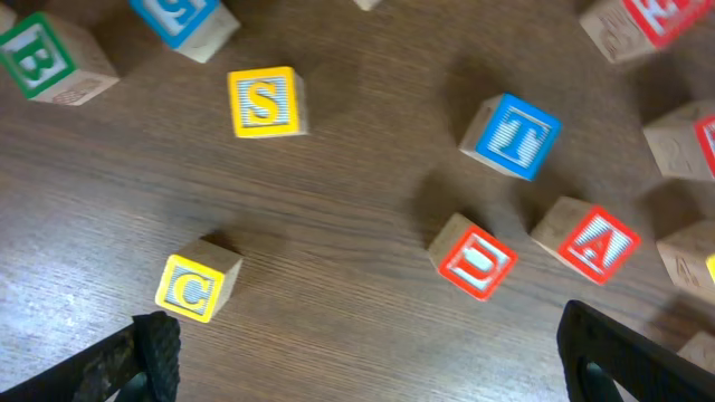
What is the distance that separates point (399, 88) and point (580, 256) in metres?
0.125

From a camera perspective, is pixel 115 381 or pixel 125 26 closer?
pixel 115 381

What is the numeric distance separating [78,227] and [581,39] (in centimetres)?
30.1

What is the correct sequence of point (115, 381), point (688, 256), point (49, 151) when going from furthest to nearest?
point (49, 151)
point (688, 256)
point (115, 381)

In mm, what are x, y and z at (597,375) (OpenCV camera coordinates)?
(54, 39, 81)

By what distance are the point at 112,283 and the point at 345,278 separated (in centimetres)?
14.1

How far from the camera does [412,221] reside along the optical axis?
0.207 metres

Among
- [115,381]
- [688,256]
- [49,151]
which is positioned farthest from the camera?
[49,151]

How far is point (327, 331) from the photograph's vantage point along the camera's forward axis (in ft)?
0.718

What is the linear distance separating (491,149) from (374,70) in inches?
2.92

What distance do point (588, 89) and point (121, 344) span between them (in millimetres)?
228

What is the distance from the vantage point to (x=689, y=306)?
210 millimetres

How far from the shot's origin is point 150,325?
82mm

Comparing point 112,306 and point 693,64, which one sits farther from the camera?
point 112,306

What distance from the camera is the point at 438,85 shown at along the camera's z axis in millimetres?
195

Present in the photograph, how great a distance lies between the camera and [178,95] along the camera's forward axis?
199 millimetres

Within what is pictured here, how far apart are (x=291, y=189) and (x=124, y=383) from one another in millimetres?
139

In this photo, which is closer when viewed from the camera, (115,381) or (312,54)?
(115,381)

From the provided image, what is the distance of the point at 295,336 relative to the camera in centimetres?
22.0

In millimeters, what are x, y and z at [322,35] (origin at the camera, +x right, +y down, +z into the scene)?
(-19, -88, 192)

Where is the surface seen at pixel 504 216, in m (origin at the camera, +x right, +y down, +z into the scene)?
(0.083, 0.008, 0.205)

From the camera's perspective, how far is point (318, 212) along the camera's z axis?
20.7cm

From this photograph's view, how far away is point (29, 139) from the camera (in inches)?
8.06
